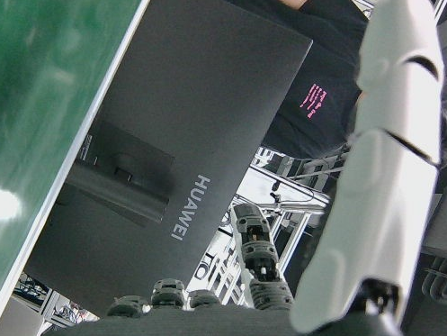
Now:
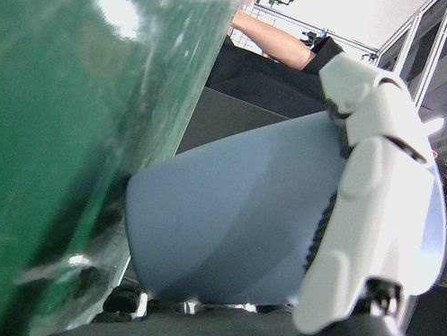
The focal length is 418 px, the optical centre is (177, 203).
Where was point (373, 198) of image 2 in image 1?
moved
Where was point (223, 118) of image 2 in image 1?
[209, 27]
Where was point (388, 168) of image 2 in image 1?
moved
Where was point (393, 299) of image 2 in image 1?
on the gripper
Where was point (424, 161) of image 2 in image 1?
on the gripper
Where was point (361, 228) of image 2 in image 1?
moved
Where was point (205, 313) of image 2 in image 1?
on the gripper
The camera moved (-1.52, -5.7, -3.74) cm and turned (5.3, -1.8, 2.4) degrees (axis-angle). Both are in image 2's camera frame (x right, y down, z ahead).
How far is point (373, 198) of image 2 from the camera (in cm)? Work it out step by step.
Same point in image 1: it moved, so can't triangulate
Depth by eye ≈ 7.4 cm
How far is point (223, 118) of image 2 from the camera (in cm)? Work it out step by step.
Same point in image 1: (209, 27)
Lens distortion: small
With the camera's turn undone = (209, 27) rotated by (-5.3, 1.8, -2.4) degrees = (215, 69)
Shift in y = 69 - 118 = -49 px
Pixels from centre = 69 - 203 = -134 px
Depth = (focal length × move down - pixels from centre × move ahead) / shift = (418 × (-5.7) - (-134) × (-3.74)) / (-49) = (-2382.6 - 501.16) / (-49) = -2883.76 / (-49) = 58.9 cm
